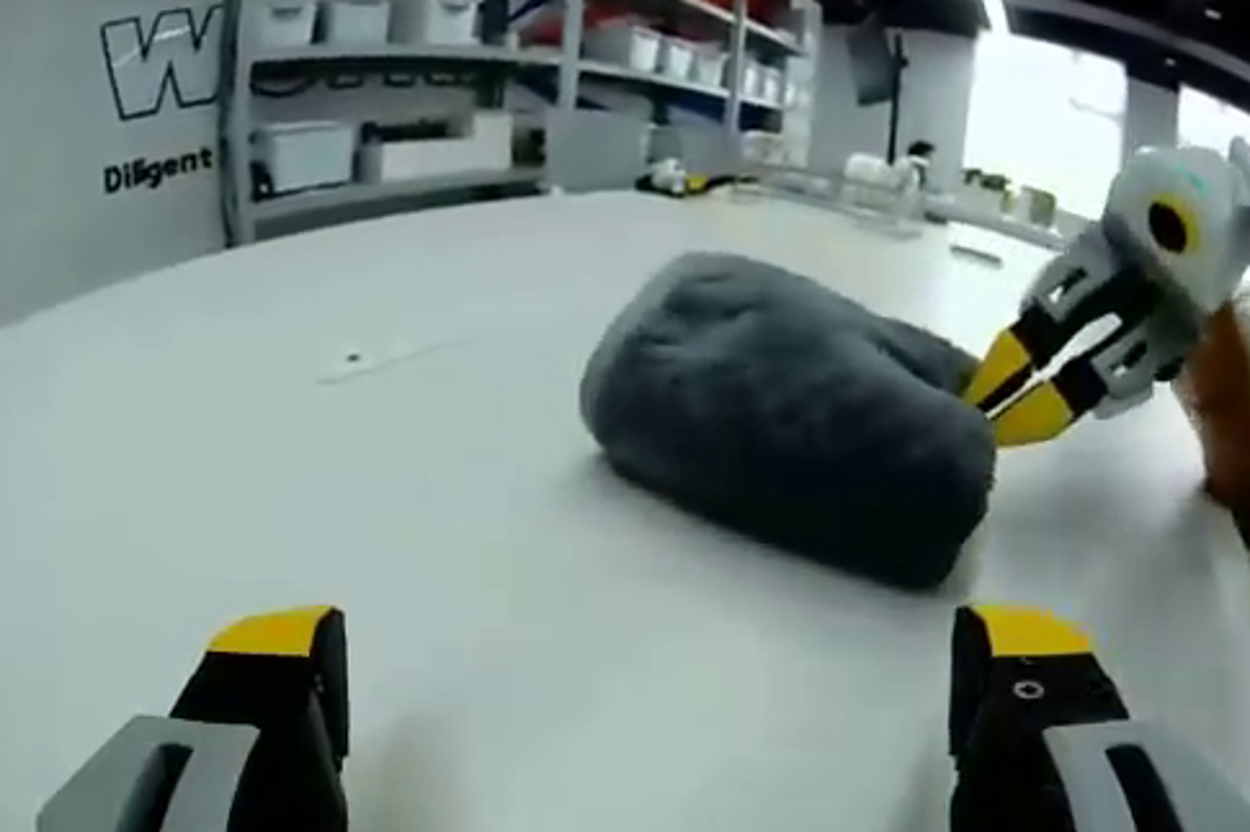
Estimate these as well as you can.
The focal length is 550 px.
[request] How far away does the grey fluffy towel at column 792, row 416 sit from the point where this was shot?
[1] 38.0 centimeters
[2] 19.7 centimeters
[reply] [2]
[request] Could you tell me whether the grey fluffy towel at column 792, row 416 would fit into a gap 6 centimeters wide?
[1] Yes
[2] No
[reply] [2]
